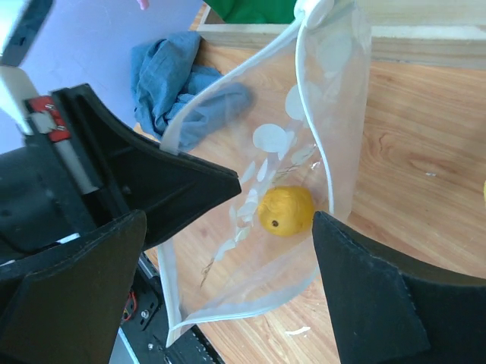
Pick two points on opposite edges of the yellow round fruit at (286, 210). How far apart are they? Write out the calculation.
Real span ≈ 6.4 cm
Endpoints: (286, 186), (286, 236)
Apparent span = 236 - 186 = 50 px
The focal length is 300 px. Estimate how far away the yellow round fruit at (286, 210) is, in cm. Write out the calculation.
Depth = focal length · real span / apparent span = 300 · 6.4 / 50 = 38.4 cm
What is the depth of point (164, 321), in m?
0.481
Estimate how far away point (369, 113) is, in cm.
38.1
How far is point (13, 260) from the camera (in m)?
0.154
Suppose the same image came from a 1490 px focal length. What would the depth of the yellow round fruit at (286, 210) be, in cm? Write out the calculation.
Depth = focal length · real span / apparent span = 1490 · 6.4 / 50 = 190.7 cm
